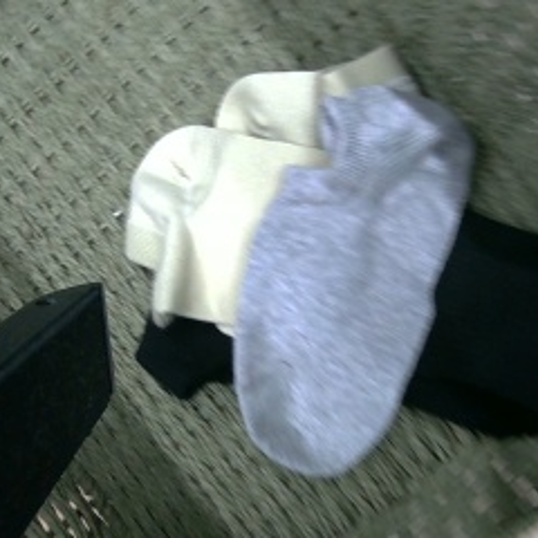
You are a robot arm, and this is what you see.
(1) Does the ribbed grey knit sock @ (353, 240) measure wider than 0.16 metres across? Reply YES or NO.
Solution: NO
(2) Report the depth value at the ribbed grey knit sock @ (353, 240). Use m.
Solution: 0.183 metres
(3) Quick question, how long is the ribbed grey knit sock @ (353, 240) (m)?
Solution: 0.147 metres
